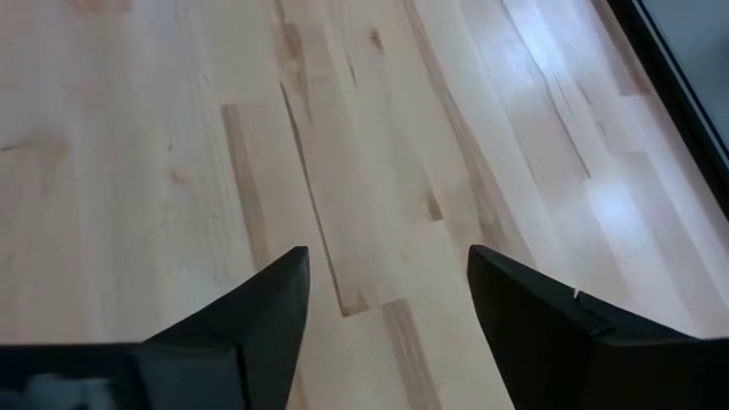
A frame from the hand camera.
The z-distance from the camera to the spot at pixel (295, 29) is 28.5 centimeters.
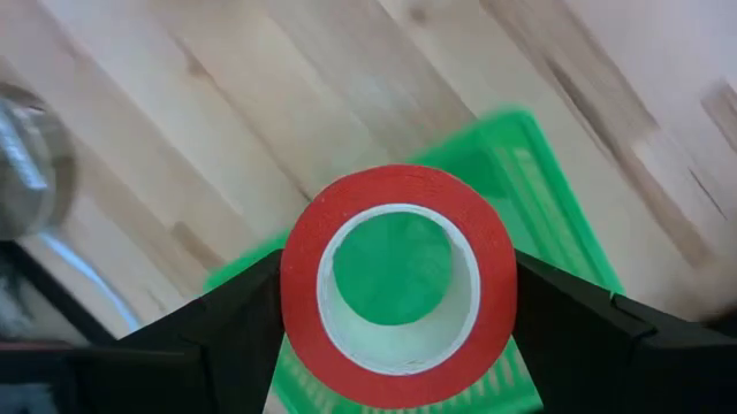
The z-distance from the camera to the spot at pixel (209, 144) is 21.2 centimeters.
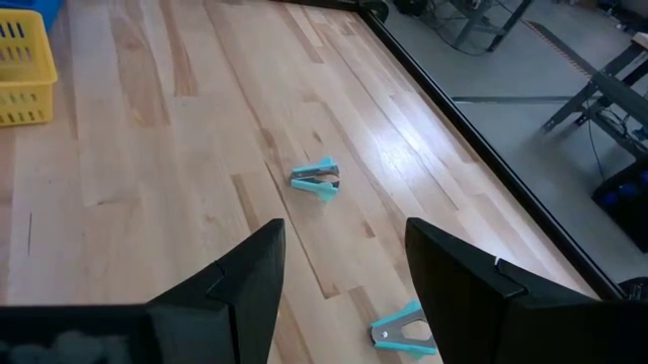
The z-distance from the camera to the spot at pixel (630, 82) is 250.2 centimeters.
